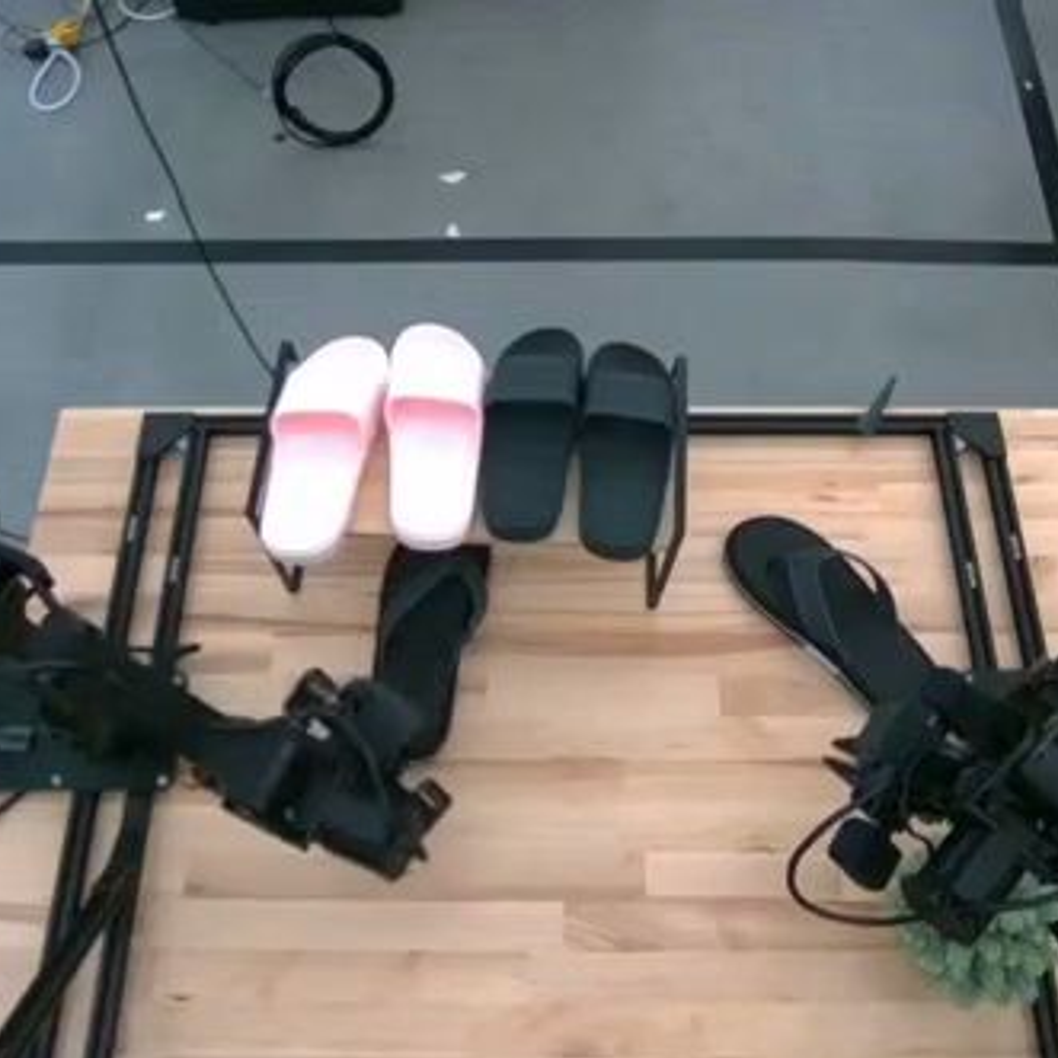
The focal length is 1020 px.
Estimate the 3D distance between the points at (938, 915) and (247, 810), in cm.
50.5
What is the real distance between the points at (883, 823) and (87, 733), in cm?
67.2
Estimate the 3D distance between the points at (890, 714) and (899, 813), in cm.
9.7
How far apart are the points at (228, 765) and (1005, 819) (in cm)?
55.1
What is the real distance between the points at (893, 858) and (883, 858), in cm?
1.2
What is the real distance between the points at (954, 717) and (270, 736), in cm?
54.2
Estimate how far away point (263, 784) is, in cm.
76.2
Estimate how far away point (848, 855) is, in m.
0.79
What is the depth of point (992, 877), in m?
0.69
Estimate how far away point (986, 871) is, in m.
0.69
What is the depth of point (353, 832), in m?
0.80
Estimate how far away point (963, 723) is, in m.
0.84
